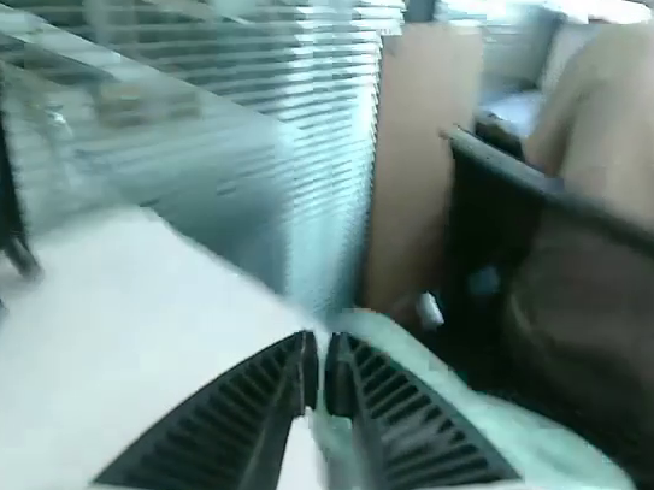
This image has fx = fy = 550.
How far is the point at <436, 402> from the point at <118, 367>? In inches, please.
Roughly 21.6 inches in a straight line.
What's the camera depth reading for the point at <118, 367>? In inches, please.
The camera is 23.2 inches from the point at <118, 367>.
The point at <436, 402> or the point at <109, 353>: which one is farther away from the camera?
Probably the point at <109, 353>.
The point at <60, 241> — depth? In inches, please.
Somewhere near 32.0 inches.
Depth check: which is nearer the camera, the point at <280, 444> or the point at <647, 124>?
I'd say the point at <280, 444>.
